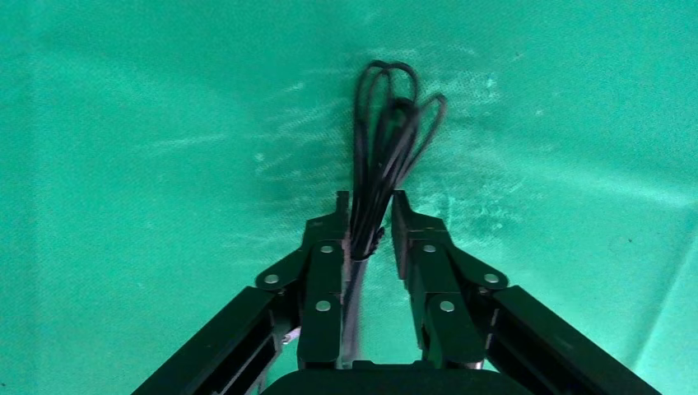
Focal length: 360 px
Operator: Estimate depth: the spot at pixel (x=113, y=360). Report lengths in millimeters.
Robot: ~186 mm
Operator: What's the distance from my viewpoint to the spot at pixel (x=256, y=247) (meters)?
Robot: ~0.176 m
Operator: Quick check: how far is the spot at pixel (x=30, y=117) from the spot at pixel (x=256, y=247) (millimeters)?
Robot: ~109 mm
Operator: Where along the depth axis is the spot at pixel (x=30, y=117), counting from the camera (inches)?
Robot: ~5.9 in
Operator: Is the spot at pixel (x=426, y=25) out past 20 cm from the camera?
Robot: no
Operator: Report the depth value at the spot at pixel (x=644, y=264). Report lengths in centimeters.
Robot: ~20.3 cm
